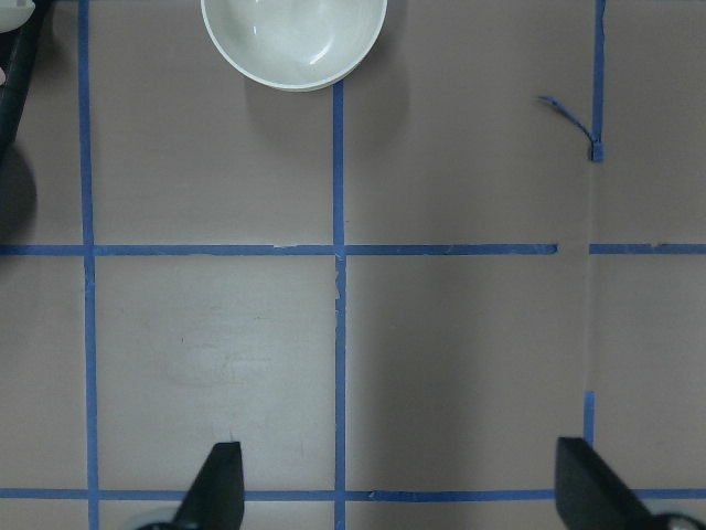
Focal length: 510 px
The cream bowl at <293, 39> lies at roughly 18.6 in from the camera.
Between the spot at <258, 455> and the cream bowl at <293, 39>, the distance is 15.6 in.
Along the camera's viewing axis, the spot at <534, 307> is 19.2 in out.
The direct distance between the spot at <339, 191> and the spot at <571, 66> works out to 9.7 in.
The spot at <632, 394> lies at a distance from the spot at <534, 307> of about 5.1 in.
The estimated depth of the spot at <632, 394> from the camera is 19.4 in.
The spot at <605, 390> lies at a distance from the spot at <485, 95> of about 12.0 in.
